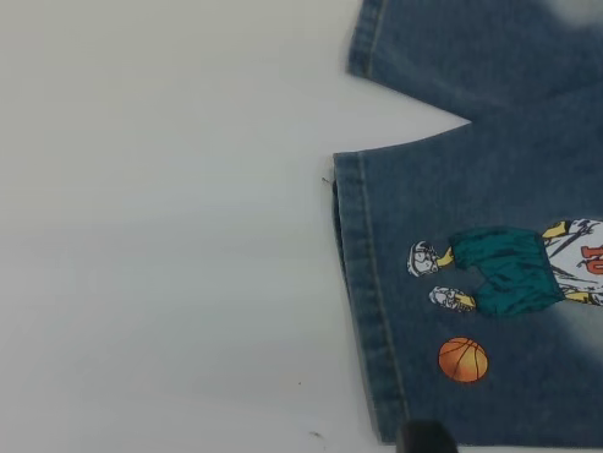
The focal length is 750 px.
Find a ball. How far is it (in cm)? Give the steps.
Location: (462, 358)
Opposite edges: (439, 360), (487, 360)
Size in the image = 487 - 439 = 48 px
True size ≈ 2.7 cm
Depth = focal length · true size / size in the image = 750 · 2.7 / 48 = 42.2 cm
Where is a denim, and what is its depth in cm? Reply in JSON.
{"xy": [560, 85], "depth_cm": 52.0}
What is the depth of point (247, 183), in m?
0.511
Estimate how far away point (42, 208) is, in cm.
51.1
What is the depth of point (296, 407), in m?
0.431
